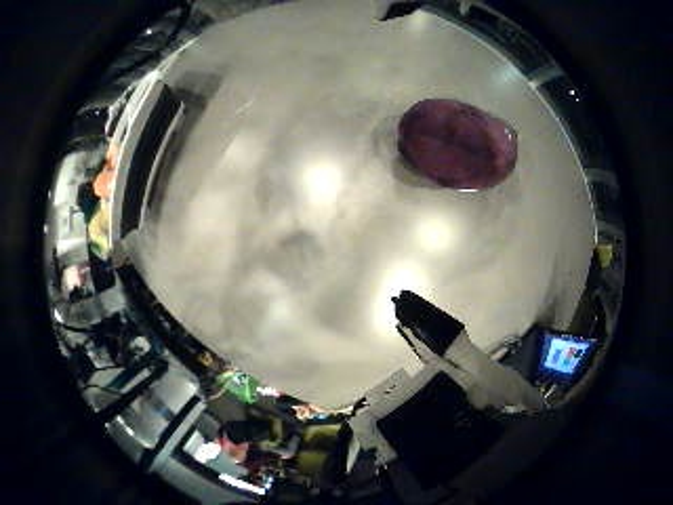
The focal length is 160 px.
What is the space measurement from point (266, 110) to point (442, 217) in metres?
0.268

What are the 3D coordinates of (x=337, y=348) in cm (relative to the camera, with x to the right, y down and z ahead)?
(0.5, 15.1, 21.6)

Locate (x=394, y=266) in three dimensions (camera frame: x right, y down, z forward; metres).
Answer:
(0.072, 0.020, 0.181)

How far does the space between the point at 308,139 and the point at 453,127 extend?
151mm

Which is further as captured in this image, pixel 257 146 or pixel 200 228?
pixel 200 228

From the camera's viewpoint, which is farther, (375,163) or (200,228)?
(200,228)

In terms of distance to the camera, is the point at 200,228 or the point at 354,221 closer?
the point at 354,221

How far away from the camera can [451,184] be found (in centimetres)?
11.2

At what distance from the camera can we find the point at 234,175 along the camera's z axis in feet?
0.602

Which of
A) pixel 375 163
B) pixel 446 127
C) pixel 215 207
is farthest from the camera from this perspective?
pixel 215 207

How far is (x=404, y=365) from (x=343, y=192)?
279 millimetres

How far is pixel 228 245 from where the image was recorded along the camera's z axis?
0.205 m

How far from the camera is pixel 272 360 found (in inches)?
9.53

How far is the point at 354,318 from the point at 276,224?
16.0cm

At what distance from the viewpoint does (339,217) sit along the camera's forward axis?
178 millimetres

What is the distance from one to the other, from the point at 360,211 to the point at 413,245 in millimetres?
73

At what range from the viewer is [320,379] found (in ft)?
0.778

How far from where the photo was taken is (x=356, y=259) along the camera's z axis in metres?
0.186

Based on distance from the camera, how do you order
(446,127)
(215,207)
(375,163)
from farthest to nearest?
(215,207) > (375,163) > (446,127)

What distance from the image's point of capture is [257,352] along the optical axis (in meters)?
0.243

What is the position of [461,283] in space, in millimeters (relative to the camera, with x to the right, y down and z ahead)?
(170, 46, 173)

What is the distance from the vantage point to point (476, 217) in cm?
15.4

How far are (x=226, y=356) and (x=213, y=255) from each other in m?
0.244
